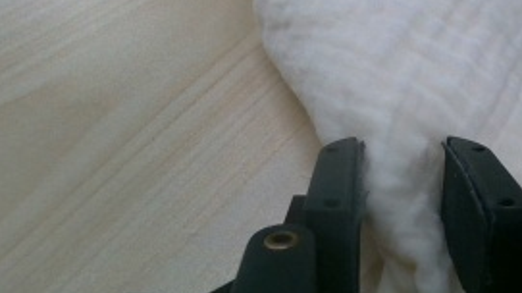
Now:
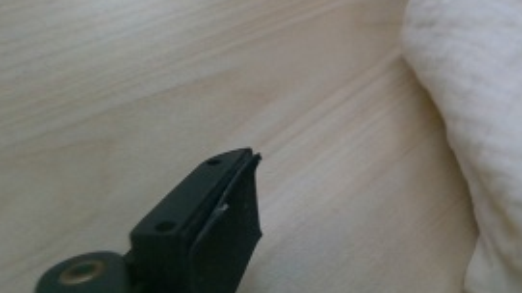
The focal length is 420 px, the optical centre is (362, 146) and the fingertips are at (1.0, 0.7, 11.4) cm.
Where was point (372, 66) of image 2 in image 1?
[240, 42]
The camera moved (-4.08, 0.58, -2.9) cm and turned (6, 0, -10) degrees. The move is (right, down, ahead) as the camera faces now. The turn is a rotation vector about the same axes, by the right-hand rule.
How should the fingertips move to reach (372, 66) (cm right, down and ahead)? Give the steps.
Match in image 1: (240, 42)
Lens distortion: small
Corrected for the turn = (240, 42) rotated by (-6, 0, 10) degrees = (258, 68)
Shift in x = 258 - 372 = -114 px
Pixels from centre = 258 - 362 = -104 px
Depth = (focal length * move right - pixels from centre * move ahead) / shift = (420 * (-4.08) - (-104) * (-2.9)) / (-114) = (-1713.6 - 301.6) / (-114) = -2015.2 / (-114) = 17.7 cm
Right of the camera = (x - centre x) * depth / focal length = (372 - 362) * 17.7 / 420 = 0.4 cm
Down from the camera = (y - centre y) * depth / focal length = (66 - 146) * 17.7 / 420 = -3.4 cm
From the fingertips = (right, down, depth) - fingertips = (0.4, -3.4, 17.7) - (1.0, 0.7, 11.4) = (-0.6, -4.1, 6.3) cm
Between the fingers? no
